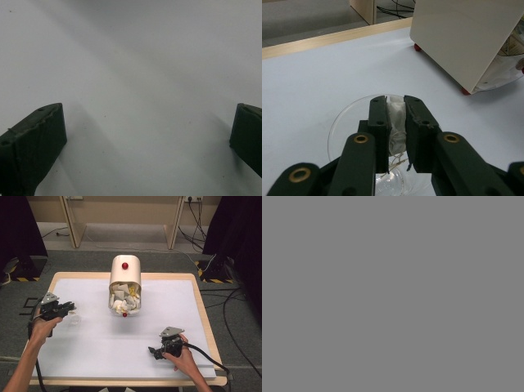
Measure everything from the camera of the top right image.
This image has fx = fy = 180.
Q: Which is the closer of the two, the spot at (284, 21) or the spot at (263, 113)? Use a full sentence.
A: Between the spot at (284, 21) and the spot at (263, 113), the one that comes first in depth is the spot at (263, 113).
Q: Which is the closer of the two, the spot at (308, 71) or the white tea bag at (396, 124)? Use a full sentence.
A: Between the spot at (308, 71) and the white tea bag at (396, 124), the one that comes first in depth is the white tea bag at (396, 124).
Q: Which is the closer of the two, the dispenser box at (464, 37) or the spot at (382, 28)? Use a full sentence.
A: Between the dispenser box at (464, 37) and the spot at (382, 28), the one that comes first in depth is the dispenser box at (464, 37).
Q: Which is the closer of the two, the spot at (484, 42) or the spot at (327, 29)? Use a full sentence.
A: Between the spot at (484, 42) and the spot at (327, 29), the one that comes first in depth is the spot at (484, 42).
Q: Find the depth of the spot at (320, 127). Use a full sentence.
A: As far as I can tell, the spot at (320, 127) is 0.210 m from the camera.
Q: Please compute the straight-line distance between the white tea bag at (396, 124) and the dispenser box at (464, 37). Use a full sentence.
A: The 3D distance between the white tea bag at (396, 124) and the dispenser box at (464, 37) comes to 0.182 m.
